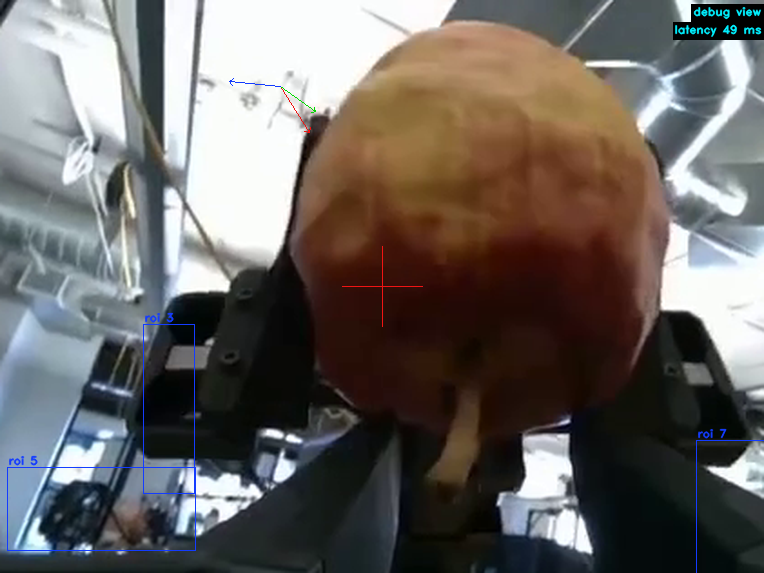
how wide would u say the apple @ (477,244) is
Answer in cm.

about 6.6 cm

